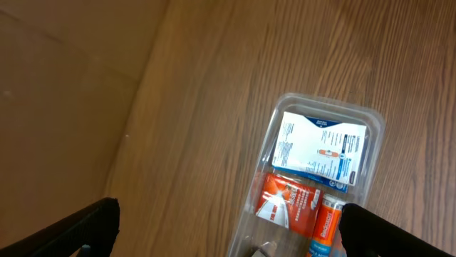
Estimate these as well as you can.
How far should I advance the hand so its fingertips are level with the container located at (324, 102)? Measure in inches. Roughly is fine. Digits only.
12
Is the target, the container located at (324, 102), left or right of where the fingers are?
right
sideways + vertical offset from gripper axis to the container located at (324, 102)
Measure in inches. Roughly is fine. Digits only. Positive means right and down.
6, 2
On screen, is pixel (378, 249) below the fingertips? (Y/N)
Y
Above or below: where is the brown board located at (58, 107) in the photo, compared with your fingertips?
above
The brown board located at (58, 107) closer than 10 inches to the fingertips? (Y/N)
N
